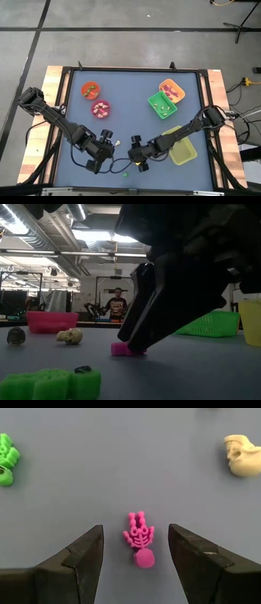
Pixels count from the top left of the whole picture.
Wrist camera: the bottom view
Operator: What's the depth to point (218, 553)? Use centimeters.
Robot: 7.2cm
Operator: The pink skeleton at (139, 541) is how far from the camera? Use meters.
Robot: 0.109m
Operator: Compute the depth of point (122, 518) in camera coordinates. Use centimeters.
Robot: 12.1cm
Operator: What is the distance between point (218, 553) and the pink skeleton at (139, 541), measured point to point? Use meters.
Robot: 0.047m
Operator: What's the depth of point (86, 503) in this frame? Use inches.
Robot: 4.7in
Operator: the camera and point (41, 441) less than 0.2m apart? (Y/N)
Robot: Y
